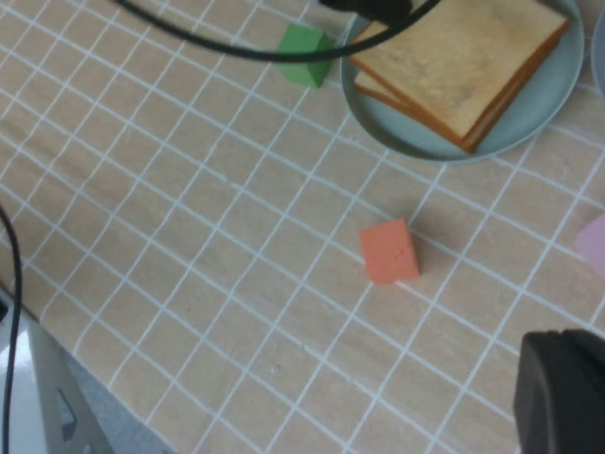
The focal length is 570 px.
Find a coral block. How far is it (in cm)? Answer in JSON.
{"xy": [389, 256], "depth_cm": 40.3}
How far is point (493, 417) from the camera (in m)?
0.39
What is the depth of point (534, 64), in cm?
43.1
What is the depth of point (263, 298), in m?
0.46
